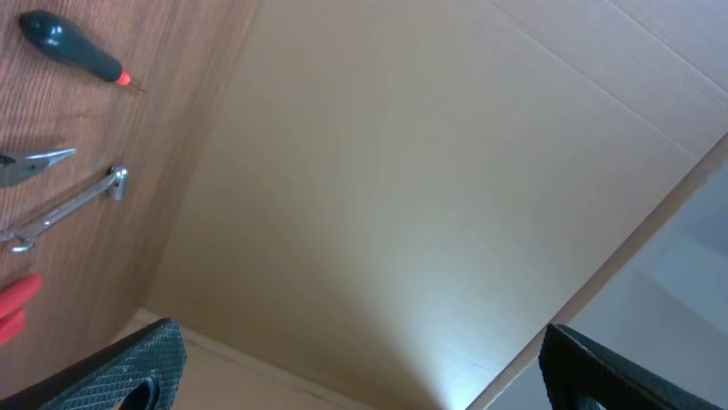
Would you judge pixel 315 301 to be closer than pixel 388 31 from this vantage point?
No

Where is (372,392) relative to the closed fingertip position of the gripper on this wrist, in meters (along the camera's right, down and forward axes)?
(0.026, 0.378, 0.711)

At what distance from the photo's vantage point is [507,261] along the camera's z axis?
670 mm

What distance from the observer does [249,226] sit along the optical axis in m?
0.650

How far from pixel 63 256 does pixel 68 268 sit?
1.08 inches

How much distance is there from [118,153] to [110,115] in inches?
2.13

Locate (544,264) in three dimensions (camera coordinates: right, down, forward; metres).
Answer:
(0.336, 0.111, 0.672)

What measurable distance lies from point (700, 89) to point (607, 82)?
0.458 ft

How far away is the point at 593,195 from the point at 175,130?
0.647 metres

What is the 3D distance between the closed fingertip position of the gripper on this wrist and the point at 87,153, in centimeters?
30.6

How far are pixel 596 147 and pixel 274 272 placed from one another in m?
0.590

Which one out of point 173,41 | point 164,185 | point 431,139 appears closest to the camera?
point 173,41

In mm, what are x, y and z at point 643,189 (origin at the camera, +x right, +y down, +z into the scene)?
(475, -24, 614)

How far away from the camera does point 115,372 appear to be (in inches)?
2.73

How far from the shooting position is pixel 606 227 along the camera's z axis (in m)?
0.640

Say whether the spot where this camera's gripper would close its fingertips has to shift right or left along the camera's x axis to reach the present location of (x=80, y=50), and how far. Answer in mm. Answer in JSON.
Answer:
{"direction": "left", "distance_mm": 160}

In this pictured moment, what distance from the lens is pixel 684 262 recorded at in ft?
2.120

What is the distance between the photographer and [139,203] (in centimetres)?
45.4

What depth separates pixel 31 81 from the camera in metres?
0.209

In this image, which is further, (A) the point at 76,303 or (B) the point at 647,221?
(B) the point at 647,221

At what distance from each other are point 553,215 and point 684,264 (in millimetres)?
257

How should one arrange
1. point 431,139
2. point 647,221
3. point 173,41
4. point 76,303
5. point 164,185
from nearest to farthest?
point 173,41, point 76,303, point 164,185, point 431,139, point 647,221

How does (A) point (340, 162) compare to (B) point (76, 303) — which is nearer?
(B) point (76, 303)

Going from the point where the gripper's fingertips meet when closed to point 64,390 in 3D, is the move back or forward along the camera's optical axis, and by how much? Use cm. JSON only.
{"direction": "back", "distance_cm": 3.6}

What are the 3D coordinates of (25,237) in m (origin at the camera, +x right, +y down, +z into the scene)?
(-0.241, 0.024, 0.263)

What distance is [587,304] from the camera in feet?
2.249

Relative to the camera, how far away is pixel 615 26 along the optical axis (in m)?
0.520
